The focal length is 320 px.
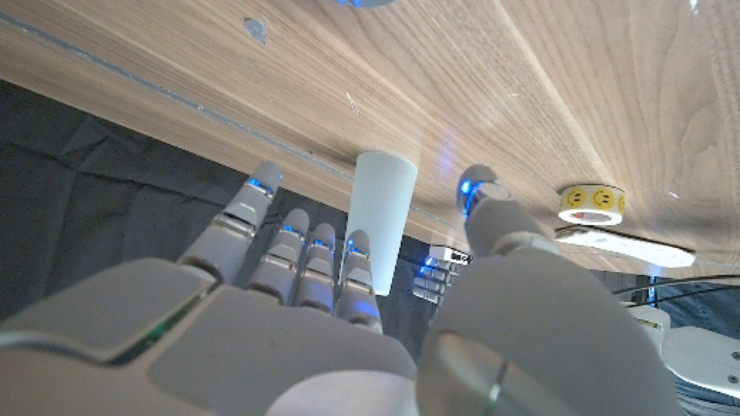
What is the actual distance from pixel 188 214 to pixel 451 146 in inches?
24.44

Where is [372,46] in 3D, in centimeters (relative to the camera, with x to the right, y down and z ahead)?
(0.2, -10.7, 23.7)

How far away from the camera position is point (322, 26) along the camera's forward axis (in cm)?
23.1

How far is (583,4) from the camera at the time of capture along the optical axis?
0.17 m

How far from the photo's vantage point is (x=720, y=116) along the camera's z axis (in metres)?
0.22

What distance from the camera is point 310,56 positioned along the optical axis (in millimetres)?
264

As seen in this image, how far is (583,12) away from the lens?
175 mm

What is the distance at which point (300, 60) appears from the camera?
0.896 ft

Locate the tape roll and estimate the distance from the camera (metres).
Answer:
(593, 203), 0.361 metres

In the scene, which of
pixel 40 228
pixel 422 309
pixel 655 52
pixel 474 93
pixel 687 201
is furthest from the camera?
pixel 422 309

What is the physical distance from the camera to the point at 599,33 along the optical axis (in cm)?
18.4

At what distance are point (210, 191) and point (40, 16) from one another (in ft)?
1.51

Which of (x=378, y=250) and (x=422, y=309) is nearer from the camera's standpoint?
(x=378, y=250)

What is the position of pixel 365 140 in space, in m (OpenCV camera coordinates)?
(-0.005, -0.076, 0.394)

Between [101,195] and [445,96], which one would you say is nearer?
[445,96]

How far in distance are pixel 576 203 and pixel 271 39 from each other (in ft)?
1.18

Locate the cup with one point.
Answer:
[382,210]

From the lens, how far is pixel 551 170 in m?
0.36

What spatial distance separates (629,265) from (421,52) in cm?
76.1
